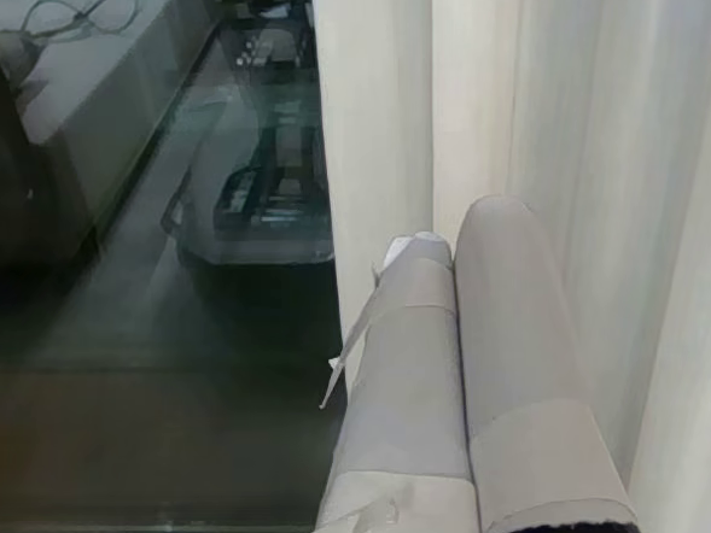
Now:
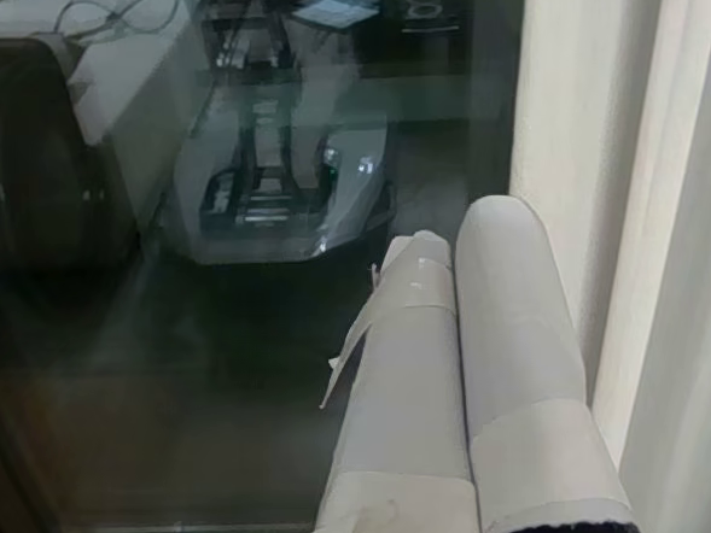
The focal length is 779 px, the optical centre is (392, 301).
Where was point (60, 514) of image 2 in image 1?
out of view
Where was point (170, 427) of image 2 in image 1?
[70, 427]
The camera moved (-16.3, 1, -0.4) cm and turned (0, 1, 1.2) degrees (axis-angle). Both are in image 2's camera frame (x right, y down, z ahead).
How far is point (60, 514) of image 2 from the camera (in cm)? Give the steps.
Same point in image 1: out of view, so can't triangulate
Depth ~ 123.6 cm
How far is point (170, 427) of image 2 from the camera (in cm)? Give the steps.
Same point in image 1: (70, 427)
Lens distortion: small
With the camera's turn undone = (70, 427) rotated by (0, -1, -1.2) degrees = (57, 435)
Parallax in x = 57 - 170 = -113 px
Pixels from centre = 57 - 392 = -335 px
Depth = (focal length * move right - pixels from centre * move ahead) / parallax = (779 * (-16.3) - (-335) * (-0.4)) / (-113) = (-12697.7 - 134) / (-113) = -12831.7 / (-113) = 113.6 cm
